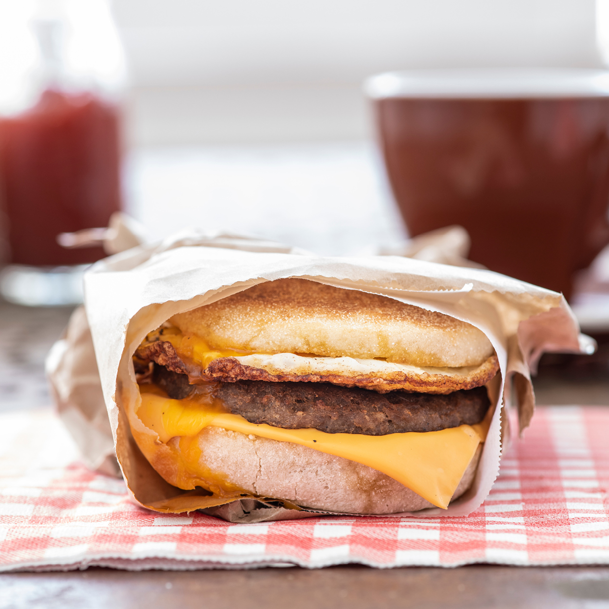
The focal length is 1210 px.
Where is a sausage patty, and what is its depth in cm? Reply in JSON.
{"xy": [350, 407], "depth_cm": 33.1}
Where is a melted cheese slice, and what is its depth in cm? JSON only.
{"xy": [378, 453], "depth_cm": 32.5}
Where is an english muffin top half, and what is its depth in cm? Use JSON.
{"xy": [335, 325], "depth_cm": 32.6}
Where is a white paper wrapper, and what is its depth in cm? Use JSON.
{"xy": [246, 265], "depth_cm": 33.4}
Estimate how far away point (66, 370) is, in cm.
40.2
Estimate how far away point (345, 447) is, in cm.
32.4
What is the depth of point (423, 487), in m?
0.326
